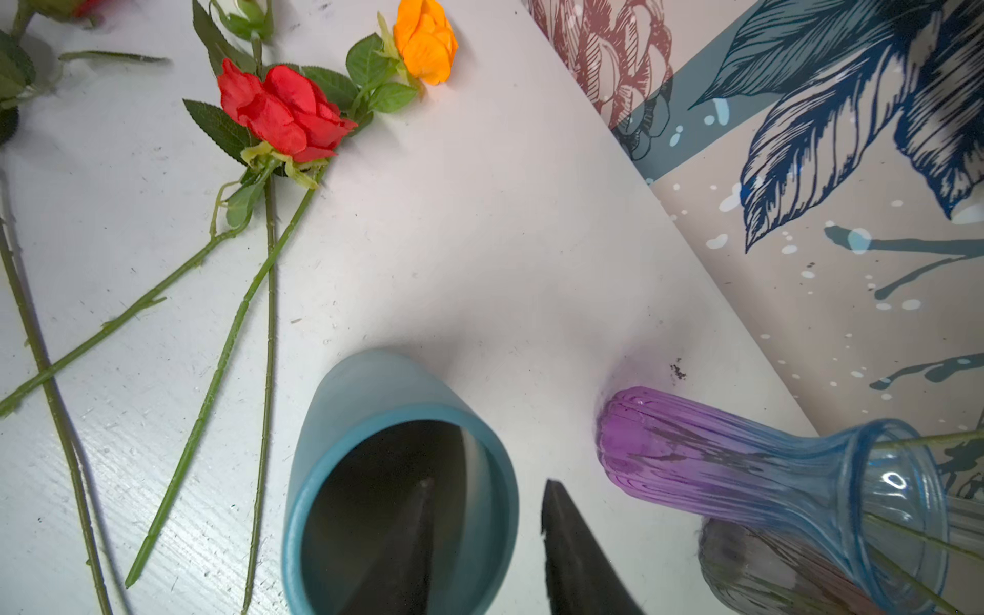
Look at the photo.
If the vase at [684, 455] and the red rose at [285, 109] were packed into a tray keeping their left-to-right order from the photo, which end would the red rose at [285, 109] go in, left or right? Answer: left
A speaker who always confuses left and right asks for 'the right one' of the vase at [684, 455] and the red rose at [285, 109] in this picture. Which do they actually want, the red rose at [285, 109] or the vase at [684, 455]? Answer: the red rose
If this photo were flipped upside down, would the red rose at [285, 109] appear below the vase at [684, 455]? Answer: yes
